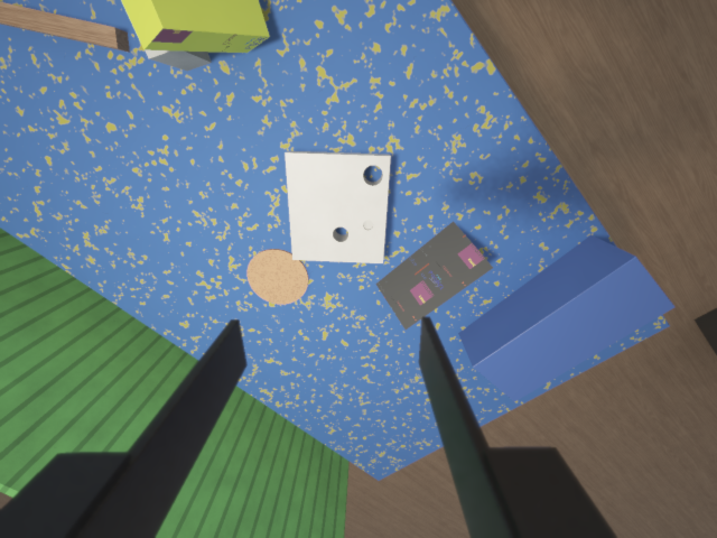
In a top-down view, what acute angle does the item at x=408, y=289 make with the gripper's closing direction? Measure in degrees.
43
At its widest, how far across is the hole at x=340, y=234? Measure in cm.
2.2
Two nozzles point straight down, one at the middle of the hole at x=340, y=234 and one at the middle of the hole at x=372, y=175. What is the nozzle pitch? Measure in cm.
8.7
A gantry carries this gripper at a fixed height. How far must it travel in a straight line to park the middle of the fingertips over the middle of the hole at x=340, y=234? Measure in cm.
6.6
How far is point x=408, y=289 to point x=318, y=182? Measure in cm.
19.7
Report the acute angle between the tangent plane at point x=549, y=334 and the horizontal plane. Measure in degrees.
0
